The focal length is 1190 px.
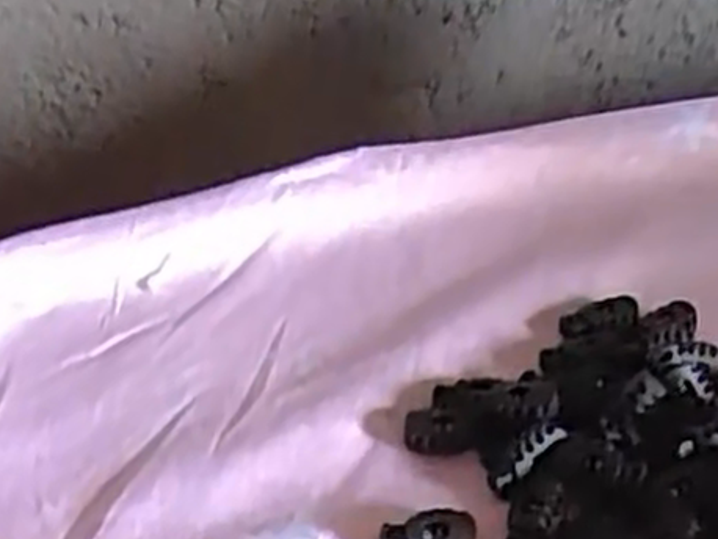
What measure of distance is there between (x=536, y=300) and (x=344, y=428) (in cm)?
9.4

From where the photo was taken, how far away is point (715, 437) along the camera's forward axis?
1.203 feet

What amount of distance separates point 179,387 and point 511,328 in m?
0.121

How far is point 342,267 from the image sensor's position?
460mm

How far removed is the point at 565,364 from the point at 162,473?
0.143m

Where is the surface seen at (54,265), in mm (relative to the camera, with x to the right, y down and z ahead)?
(-115, -1, 448)

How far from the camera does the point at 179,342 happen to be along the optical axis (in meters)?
0.434

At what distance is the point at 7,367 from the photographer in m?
0.426

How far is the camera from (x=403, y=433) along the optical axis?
1.298ft

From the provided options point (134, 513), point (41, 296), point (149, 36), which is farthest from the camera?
point (149, 36)

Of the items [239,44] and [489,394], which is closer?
[489,394]

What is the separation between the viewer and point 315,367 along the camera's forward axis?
42.1cm

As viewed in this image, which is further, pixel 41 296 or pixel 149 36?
pixel 149 36

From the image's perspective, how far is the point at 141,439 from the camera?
0.399 meters

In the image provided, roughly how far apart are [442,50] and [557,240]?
35.7cm

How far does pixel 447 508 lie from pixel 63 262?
17.8cm

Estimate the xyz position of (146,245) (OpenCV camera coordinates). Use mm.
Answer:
(-81, -9, 457)

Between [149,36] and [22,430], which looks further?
[149,36]

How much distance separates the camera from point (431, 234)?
1.539ft

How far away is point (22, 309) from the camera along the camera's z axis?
0.441 meters

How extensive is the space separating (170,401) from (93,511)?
0.052 m

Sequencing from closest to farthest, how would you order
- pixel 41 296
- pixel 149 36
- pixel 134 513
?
pixel 134 513
pixel 41 296
pixel 149 36

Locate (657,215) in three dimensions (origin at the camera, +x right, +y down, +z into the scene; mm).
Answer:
(119, -21, 480)
